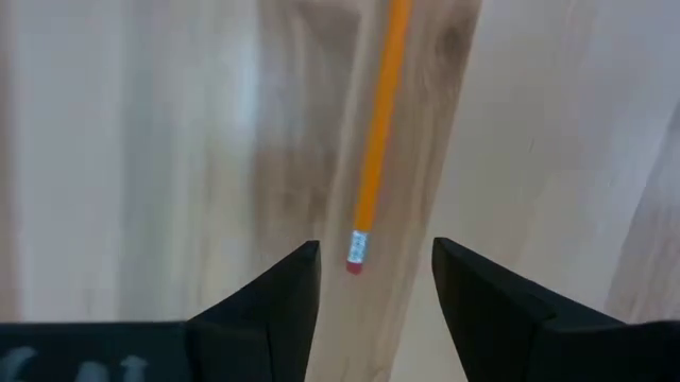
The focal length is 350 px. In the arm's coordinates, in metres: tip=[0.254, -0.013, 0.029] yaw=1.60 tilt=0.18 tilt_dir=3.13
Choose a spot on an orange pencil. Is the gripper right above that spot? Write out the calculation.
Orange pencil: pixel (362, 231)
Spot straight below the gripper: (367, 224)
Gap right in the image ≈ -0.002 m
Gap up in the image ≈ -0.003 m
Image right, in the arm's axes = (cos(yaw), sin(yaw)) = (cos(1.60), sin(1.60)) = (-0.029, 1.000)
Image up, in the arm's axes = (-sin(yaw), cos(yaw)) = (-1.000, -0.029)
Move = gap right * image right + gap up * image up = -0.002 * (-0.029, 1.000) + (-0.003) * (-1.000, -0.029) = (0.003, -0.002) m
Goal = tip + move = (0.254, -0.013) + (0.003, -0.002) = (0.257, -0.015) m
Distance to move = sqrt(0.003^2 + (-0.002)^2) = 0.004 m
Lined up (within 0.02 m)? 0.004 < 0.02, so yes
